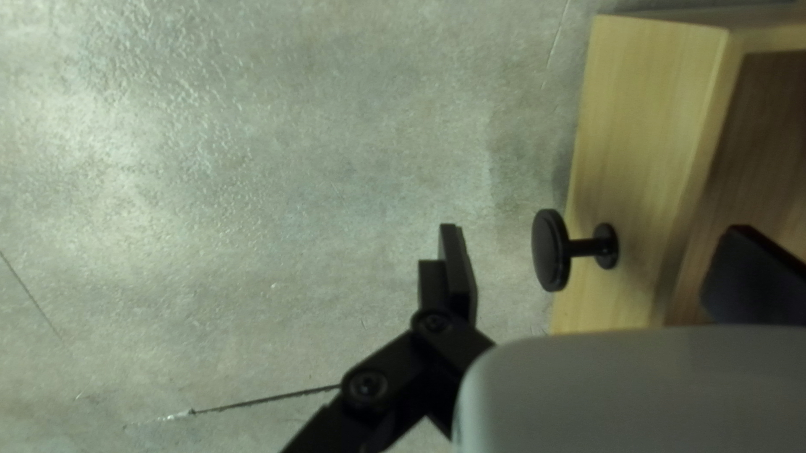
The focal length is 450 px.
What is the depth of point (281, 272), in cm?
21.0
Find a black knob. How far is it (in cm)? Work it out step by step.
Position in the image: (555, 249)
Endpoints: (532, 250), (618, 250)
Size in the image = 618 - 532 = 86 px
Actual size ≈ 3.0 cm
Distance = focal length · actual size / size in the image = 450 · 3.0 / 86 = 15.7 cm
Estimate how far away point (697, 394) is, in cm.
6.9
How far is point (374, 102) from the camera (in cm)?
17.8
